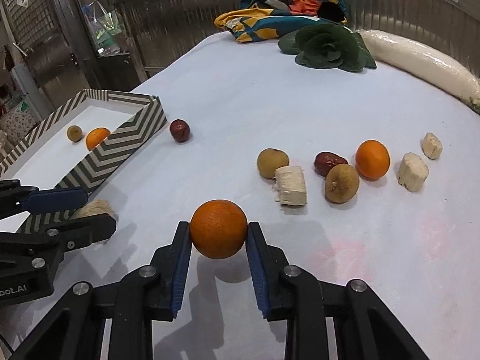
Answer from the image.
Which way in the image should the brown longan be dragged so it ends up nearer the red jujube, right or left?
right
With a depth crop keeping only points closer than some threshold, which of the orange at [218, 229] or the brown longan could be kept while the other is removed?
the orange
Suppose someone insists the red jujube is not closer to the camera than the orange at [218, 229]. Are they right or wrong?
right
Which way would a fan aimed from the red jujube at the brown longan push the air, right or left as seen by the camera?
left
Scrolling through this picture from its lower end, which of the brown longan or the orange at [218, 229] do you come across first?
the orange
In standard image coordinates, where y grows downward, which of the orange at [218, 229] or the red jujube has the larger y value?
the orange
